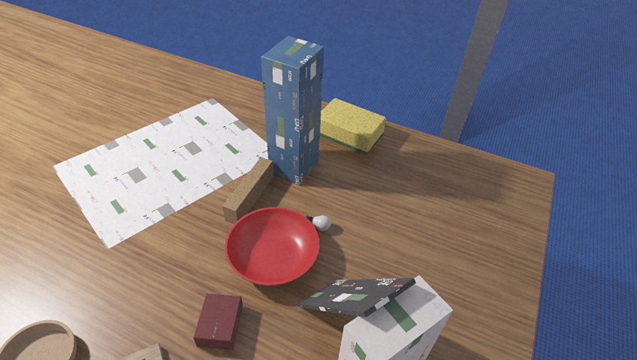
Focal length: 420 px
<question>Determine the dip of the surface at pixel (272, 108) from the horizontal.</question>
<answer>90°</answer>
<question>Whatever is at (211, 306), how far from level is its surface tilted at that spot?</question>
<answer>0°</answer>
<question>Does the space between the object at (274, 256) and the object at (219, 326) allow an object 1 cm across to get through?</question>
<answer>yes</answer>
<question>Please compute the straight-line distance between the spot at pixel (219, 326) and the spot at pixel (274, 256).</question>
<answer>12 cm</answer>
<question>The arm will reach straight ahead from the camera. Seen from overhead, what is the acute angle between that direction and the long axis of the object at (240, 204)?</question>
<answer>21°</answer>
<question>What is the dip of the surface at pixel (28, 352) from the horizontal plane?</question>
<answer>0°</answer>
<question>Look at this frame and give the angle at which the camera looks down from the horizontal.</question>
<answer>46°</answer>
